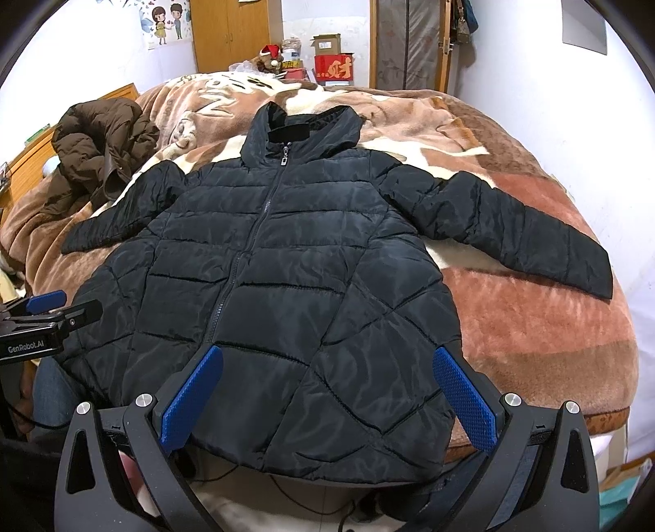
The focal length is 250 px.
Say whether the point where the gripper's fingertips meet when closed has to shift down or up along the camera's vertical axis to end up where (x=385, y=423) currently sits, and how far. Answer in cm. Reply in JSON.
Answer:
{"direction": "down", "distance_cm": 8.2}

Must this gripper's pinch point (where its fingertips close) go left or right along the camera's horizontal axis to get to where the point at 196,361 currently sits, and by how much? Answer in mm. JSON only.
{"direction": "left", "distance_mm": 55}

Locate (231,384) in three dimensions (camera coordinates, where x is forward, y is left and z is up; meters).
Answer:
(0.202, 0.086, -0.100)

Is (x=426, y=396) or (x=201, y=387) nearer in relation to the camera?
(x=201, y=387)

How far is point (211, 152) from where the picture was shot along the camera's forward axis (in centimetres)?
61.4

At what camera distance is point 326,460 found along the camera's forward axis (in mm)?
155

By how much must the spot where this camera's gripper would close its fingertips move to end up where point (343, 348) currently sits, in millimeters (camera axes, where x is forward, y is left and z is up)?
(92, -15, -30)

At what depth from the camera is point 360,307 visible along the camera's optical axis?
24.7 centimetres

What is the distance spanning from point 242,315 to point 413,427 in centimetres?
19.5

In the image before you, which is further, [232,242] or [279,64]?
[279,64]

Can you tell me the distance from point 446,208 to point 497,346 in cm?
20.2

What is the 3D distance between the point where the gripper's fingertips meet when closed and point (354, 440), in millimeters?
102

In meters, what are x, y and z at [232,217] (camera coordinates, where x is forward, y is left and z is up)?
(0.379, 0.150, 0.092)

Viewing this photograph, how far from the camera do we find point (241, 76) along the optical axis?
0.696 metres

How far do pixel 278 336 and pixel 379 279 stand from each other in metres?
0.121

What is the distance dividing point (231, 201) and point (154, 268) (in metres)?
0.177

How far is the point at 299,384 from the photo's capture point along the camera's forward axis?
0.201 metres

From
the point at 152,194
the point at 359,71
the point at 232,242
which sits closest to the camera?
the point at 232,242

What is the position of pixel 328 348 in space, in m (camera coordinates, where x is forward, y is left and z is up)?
(0.222, -0.003, -0.067)

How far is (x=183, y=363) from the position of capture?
0.217 meters

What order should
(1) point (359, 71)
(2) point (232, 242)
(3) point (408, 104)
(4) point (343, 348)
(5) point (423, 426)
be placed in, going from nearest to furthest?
(5) point (423, 426) < (4) point (343, 348) < (2) point (232, 242) < (3) point (408, 104) < (1) point (359, 71)

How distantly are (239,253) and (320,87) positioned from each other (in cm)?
97.8

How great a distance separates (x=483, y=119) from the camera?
670mm

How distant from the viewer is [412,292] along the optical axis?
0.248 metres

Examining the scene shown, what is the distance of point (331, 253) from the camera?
0.301 m

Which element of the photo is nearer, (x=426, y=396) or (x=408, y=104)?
(x=426, y=396)

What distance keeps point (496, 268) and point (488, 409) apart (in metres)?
0.333
